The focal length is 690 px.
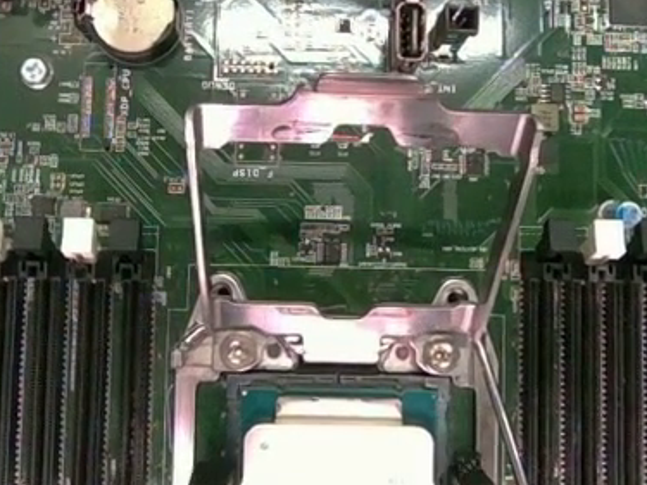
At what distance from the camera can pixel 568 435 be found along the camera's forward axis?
164mm

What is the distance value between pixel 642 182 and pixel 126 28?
13.0 cm

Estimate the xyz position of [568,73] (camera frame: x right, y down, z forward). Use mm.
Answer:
(61, -42, 169)

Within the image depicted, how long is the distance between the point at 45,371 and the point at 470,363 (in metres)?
0.099

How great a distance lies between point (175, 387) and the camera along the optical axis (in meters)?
0.160

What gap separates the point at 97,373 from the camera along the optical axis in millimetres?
159

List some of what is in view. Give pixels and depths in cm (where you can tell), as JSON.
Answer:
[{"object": "coin battery", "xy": [133, 16], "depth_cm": 15.7}, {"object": "cpu cover", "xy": [358, 106]}]

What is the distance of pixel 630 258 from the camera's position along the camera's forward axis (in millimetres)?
156

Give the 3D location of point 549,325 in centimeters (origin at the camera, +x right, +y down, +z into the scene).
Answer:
(5.3, 1.9, 16.4)

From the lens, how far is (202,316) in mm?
160

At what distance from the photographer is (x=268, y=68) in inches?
6.48

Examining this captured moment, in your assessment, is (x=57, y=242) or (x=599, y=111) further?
(x=599, y=111)

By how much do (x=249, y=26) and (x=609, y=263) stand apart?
0.101 meters

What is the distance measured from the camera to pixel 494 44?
168 mm

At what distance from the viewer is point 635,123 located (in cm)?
16.9

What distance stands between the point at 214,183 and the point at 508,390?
0.085 m
